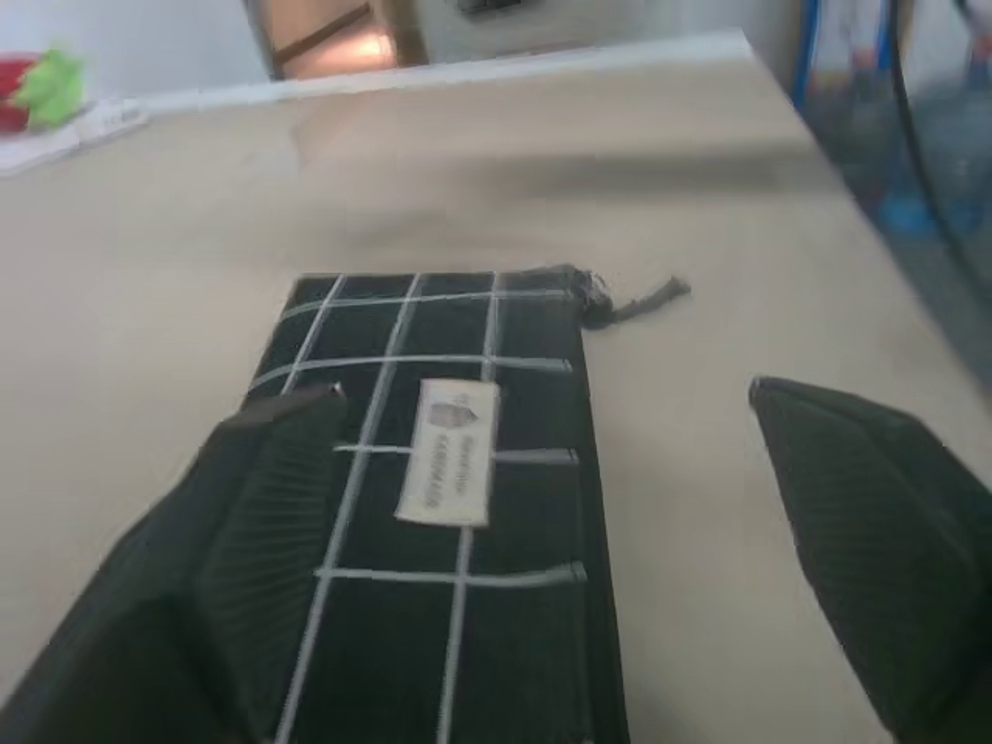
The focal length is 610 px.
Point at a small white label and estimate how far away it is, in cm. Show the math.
Pixel: (447, 450)
Endpoints: (410, 448), (492, 457)
Size in pixels = sqrt((492 - 410)**2 + (457 - 448)**2) = 82 px
Actual size ~ 2.4 cm
Depth = focal length * actual size / size in pixels = 610 * 2.4 / 82 = 17.9 cm
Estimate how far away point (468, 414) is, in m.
0.18
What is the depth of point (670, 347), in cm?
22.0
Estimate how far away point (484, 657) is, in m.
0.13
